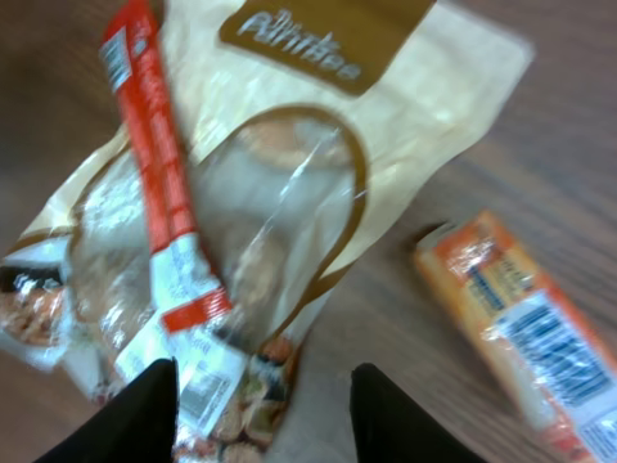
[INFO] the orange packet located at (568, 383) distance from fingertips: 3 inches.
